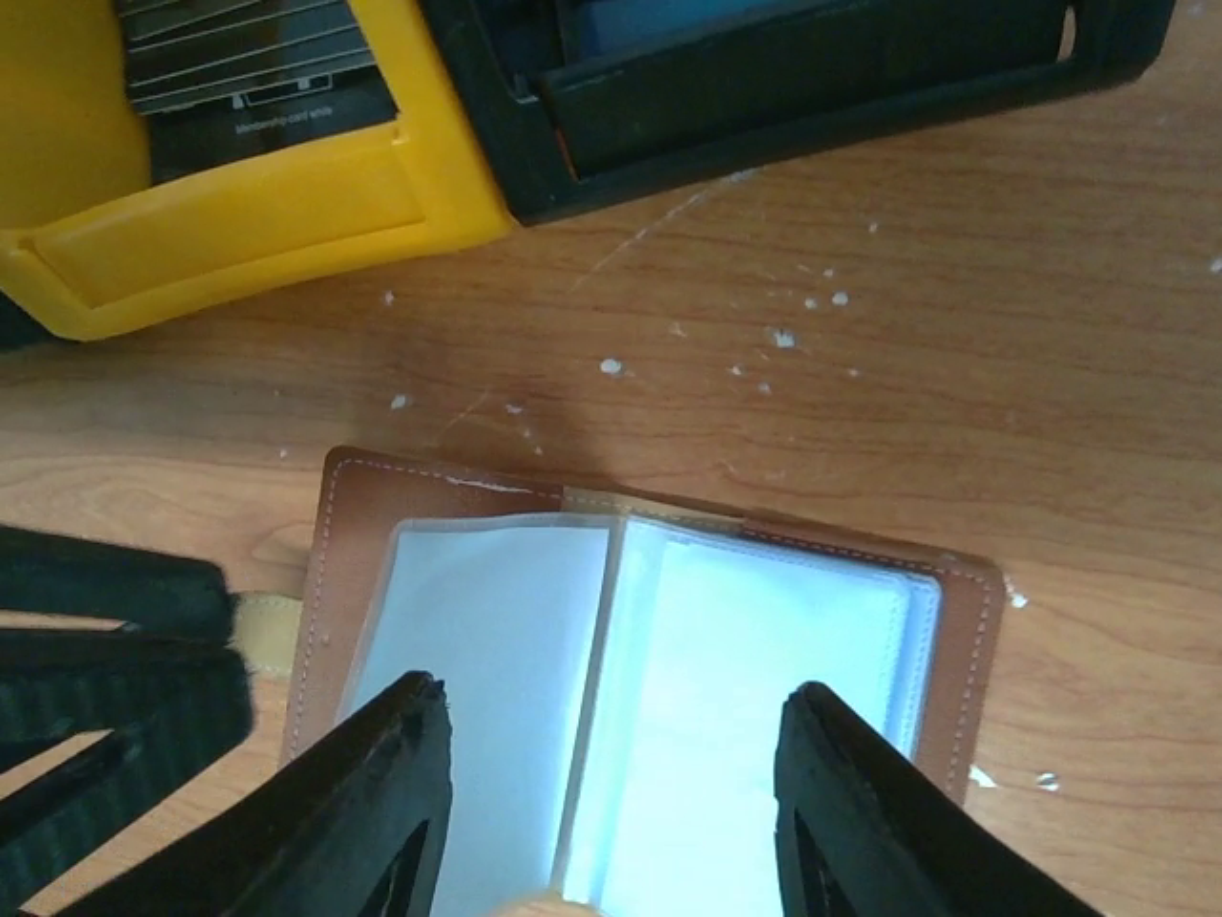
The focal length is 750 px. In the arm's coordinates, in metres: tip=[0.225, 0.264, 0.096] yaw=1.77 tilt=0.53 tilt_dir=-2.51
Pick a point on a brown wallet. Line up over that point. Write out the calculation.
Brown wallet: at (375, 491)
Spot straight below the gripper: (708, 590)
Gap right in the image ≈ -0.088 m
Gap up in the image ≈ 0.023 m
Image right, in the arm's axes = (cos(yaw), sin(yaw)) = (cos(1.77), sin(1.77)) = (-0.198, 0.980)
Image up, in the arm's axes = (-sin(yaw), cos(yaw)) = (-0.980, -0.198)
Move = gap right × image right + gap up × image up = -0.088 × (-0.198, 0.980) + 0.023 × (-0.980, -0.198) = (-0.005, -0.091) m
Goal = tip + move = (0.225, 0.264) + (-0.005, -0.091) = (0.220, 0.173) m
Length of the move = √((-0.005)² + (-0.091)²) = 0.091 m
Lined up before moving (within 0.02 m)? 0.091 ≥ 0.02, so no
